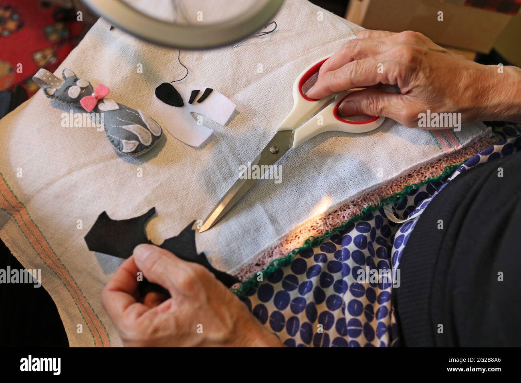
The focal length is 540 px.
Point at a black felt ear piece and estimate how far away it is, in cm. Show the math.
Position in the image: (136, 235)
Opposite edges: (91, 228), (238, 279)
Size in the image = √((238 − 91)² + (279 − 228)²) = 156 px
True size ≈ 14.3 cm
Depth = focal length × true size ÷ size in the image = 540 × 14.3 ÷ 156 = 49.5 cm
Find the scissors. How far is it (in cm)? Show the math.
Position in the image: (294, 135)
Opposite edges: (197, 226), (360, 88)
Size in the image = √((360 − 197)² + (226 − 88)²) = 214 px
True size ≈ 21.4 cm
Depth = focal length × true size ÷ size in the image = 540 × 21.4 ÷ 214 = 54.0 cm
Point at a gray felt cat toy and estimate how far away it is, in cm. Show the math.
Position in the image: (112, 112)
Opposite edges: (38, 71), (154, 143)
Size in the image = √((154 − 38)² + (143 − 71)²) = 137 px
True size ≈ 13.3 cm
Depth = focal length × true size ÷ size in the image = 540 × 13.3 ÷ 137 = 52.4 cm
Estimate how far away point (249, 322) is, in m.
0.464
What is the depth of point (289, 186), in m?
0.529
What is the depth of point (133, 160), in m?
0.519
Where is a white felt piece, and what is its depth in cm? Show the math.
Position in the image: (185, 117)
Opposite edges: (162, 122), (234, 104)
Size in the image = √((234 − 162)² + (122 − 104)²) = 74 px
True size ≈ 7.5 cm
Depth = focal length × true size ÷ size in the image = 540 × 7.5 ÷ 74 = 54.7 cm
